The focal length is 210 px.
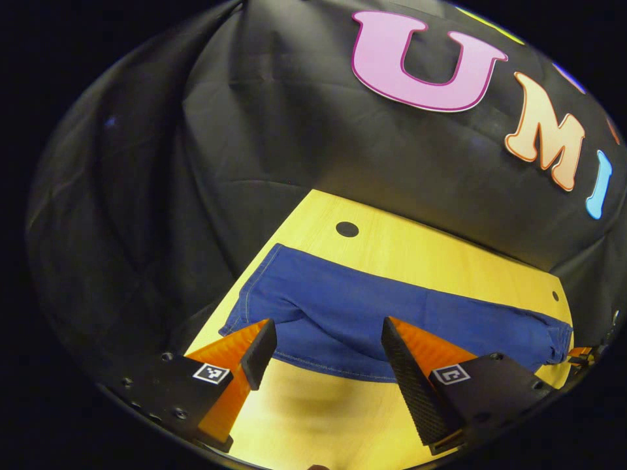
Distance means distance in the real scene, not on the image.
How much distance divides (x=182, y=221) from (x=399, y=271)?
50.8 cm

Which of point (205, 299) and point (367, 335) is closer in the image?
point (367, 335)

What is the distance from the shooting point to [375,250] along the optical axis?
32.9cm

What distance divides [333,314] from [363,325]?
39 mm

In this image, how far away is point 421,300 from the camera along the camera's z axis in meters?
0.259

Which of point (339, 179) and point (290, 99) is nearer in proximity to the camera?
point (290, 99)

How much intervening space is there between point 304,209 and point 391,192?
0.159 metres

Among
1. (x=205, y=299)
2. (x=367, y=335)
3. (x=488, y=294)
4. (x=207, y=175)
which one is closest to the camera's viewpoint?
(x=367, y=335)

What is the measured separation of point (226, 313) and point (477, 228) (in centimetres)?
44.5

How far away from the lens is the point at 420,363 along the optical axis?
73 mm

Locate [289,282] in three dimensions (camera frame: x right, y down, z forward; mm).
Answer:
(-31, 69, 262)

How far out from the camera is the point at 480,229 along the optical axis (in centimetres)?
30.9

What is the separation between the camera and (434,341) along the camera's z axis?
0.297ft

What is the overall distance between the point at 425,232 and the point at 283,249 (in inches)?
11.24

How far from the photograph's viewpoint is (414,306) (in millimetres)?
252

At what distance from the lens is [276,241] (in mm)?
314

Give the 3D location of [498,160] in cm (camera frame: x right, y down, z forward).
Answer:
(28.4, -13.7, 20.9)

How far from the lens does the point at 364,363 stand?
18.4 cm

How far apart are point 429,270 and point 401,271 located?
0.187 feet

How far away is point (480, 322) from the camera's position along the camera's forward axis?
231 millimetres

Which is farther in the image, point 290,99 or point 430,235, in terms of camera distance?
point 430,235

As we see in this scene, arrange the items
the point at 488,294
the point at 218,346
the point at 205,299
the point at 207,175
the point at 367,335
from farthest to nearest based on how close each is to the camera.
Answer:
1. the point at 205,299
2. the point at 207,175
3. the point at 488,294
4. the point at 367,335
5. the point at 218,346

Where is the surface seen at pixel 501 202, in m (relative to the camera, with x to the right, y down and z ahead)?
(0.328, -0.069, 0.252)
